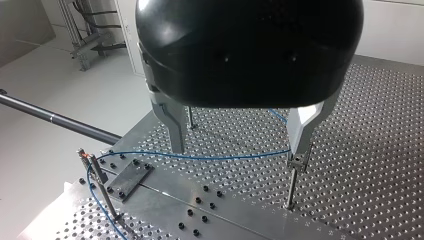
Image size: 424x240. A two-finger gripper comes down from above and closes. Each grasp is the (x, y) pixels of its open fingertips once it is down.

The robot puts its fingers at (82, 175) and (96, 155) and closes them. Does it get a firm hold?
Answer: Yes

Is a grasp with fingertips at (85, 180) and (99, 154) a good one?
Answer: Yes

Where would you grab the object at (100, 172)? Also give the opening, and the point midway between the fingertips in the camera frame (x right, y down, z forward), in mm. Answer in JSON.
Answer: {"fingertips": [[78, 167], [105, 166]], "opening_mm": 42, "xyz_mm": [-193, 59, 478]}

